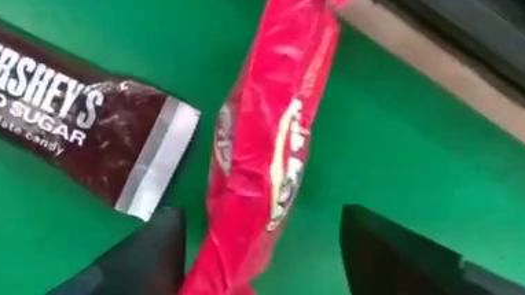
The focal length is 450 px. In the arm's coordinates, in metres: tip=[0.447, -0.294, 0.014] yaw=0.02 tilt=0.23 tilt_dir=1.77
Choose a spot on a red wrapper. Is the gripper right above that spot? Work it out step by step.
Red wrapper: at (268, 111)
Spot straight below the gripper: (272, 222)
Gap right in the picture ≈ -0.002 m
Gap up in the picture ≈ 0.029 m
Picture right, in the arm's axes = (cos(yaw), sin(yaw)) = (cos(0.02), sin(0.02)) = (1.000, 0.020)
Picture up, in the arm's axes = (-sin(yaw), cos(yaw)) = (-0.020, 1.000)
Move = gap right × picture right + gap up × picture up = -0.002 × (1.000, 0.020) + 0.029 × (-0.020, 1.000) = (-0.003, 0.029) m
Goal = tip + move = (0.447, -0.294) + (-0.003, 0.029) = (0.444, -0.265) m
Distance to move = √((-0.003)² + 0.029²) = 0.029 m
Lined up (within 0.02 m)? 0.029 ≥ 0.02, so no
